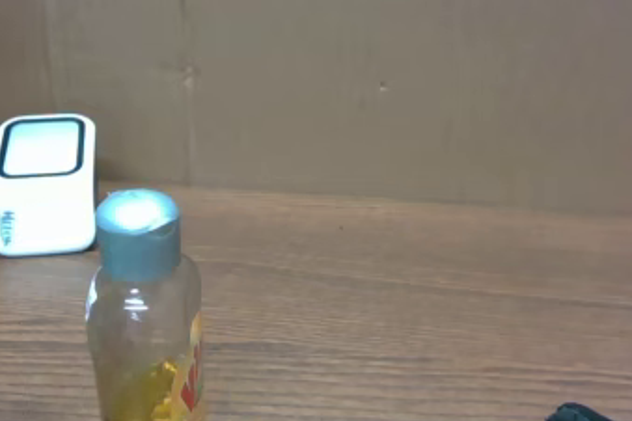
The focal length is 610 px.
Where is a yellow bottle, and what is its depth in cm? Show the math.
Location: (142, 298)
Opposite edges: (95, 373), (201, 366)
Size in pixels = √((201 - 95)² + (373 - 366)²) = 106 px
Actual size ≈ 4.2 cm
Distance from the camera = focal length · actual size / size in pixels = 610 · 4.2 / 106 = 24.2 cm
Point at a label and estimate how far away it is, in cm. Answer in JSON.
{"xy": [189, 418], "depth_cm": 24.7}
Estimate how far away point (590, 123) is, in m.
0.563
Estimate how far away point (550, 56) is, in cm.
54.5
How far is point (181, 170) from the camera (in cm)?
65.5
